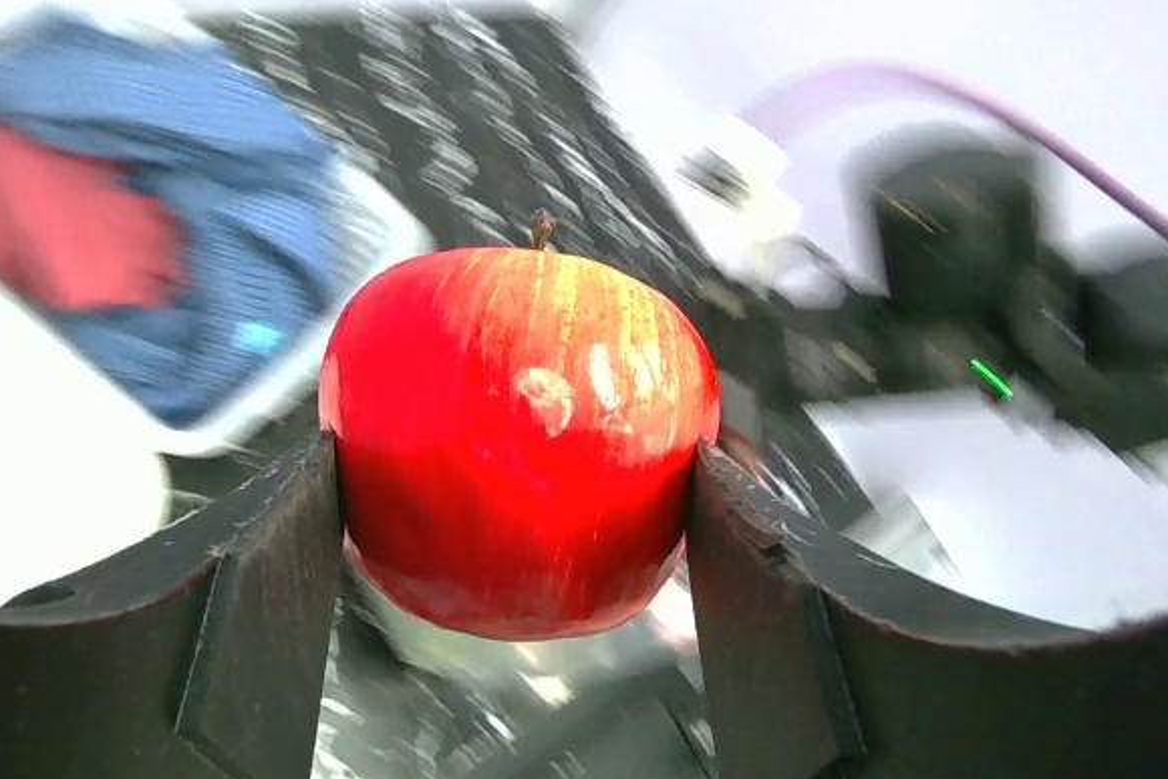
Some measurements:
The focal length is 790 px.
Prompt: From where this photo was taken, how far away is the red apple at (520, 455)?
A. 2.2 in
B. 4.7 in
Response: B

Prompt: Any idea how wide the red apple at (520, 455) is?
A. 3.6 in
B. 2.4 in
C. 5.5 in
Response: B

